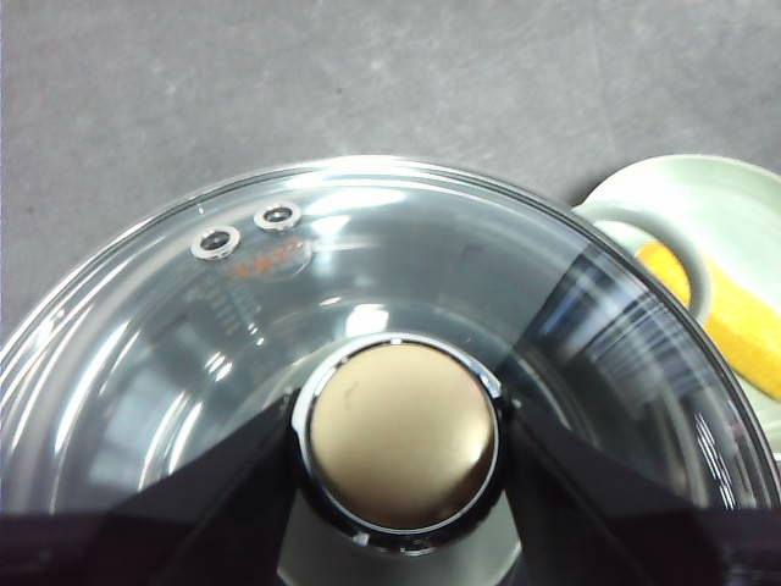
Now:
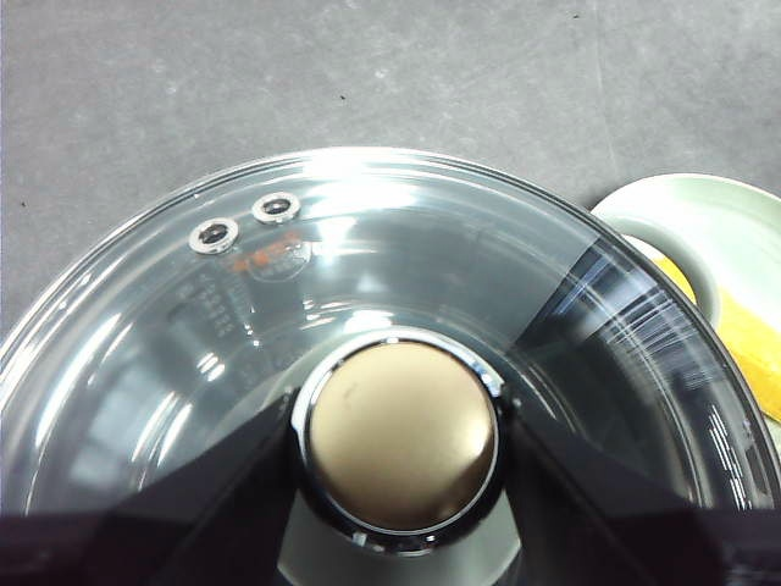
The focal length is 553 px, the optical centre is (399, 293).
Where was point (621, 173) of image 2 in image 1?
[619, 156]
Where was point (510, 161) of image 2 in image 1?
[508, 148]
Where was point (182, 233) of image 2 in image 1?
[184, 241]
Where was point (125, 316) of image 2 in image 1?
[134, 322]
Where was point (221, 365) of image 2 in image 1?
[228, 364]
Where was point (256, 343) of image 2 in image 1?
[262, 341]
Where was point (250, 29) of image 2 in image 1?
[245, 25]
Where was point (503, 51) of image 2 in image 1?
[498, 37]
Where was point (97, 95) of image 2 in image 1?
[97, 99]
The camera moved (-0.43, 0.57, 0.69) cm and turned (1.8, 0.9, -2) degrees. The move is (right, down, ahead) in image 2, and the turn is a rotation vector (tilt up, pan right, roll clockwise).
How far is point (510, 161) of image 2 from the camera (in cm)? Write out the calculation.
In image 1: (508, 148)
Lens distortion: small
Corrected for the turn = (508, 148) rotated by (-1.8, -0.9, 2) degrees = (503, 171)
Shift in y = 171 - 161 = 10 px
Pixels from centre = 171 - 293 = -122 px
Depth = (focal length * move down - pixels from centre * move ahead) / shift = (553 * 0.57 - (-122) * 0.69) / 10 = (315.21 - (-84.18)) / 10 = 399.39 / 10 = 39.9 cm
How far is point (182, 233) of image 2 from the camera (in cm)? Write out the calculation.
In image 1: (184, 241)
Lens distortion: small
Corrected for the turn = (184, 241) rotated by (-1.8, -0.9, 2) degrees = (176, 251)
Shift in y = 251 - 233 = 18 px
Pixels from centre = 251 - 293 = -42 px
Depth = (focal length * move down - pixels from centre * move ahead) / shift = (553 * 0.57 - (-42) * 0.69) / 18 = (315.21 - (-28.98)) / 18 = 344.19 / 18 = 19.1 cm
